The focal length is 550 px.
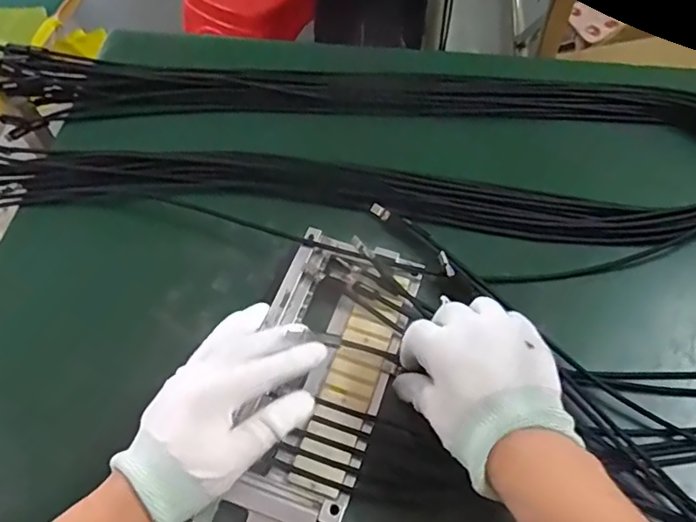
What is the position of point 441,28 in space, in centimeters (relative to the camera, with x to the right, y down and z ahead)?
(15.7, -39.0, 92.8)

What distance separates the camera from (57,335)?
0.43 m

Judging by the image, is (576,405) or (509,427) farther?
(576,405)

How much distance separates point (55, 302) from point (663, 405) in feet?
1.52

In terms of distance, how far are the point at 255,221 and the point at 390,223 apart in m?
0.12

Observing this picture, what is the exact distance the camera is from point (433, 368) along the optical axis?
13.32 inches

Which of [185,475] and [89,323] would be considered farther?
[89,323]

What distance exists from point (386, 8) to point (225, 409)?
0.78 m

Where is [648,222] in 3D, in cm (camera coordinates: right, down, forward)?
(24.8, -3.1, 45.6)

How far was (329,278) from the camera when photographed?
43.5cm

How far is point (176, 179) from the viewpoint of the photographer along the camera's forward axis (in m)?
0.50

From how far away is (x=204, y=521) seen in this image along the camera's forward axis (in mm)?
344

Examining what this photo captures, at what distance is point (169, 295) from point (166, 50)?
323mm

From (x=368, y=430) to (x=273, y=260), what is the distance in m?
0.16

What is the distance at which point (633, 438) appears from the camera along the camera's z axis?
1.222ft

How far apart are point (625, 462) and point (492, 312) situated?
0.440 feet

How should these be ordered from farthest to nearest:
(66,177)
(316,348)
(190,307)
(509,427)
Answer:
(66,177) → (190,307) → (316,348) → (509,427)

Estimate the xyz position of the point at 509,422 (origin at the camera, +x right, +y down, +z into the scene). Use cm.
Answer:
(8.7, 8.6, 29.5)

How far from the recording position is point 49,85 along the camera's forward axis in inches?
21.86

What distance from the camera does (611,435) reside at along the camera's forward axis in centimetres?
37.4

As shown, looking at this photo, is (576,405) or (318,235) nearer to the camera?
(576,405)

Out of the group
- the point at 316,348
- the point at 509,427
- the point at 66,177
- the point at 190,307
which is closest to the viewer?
the point at 509,427

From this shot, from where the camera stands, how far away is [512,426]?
0.29m
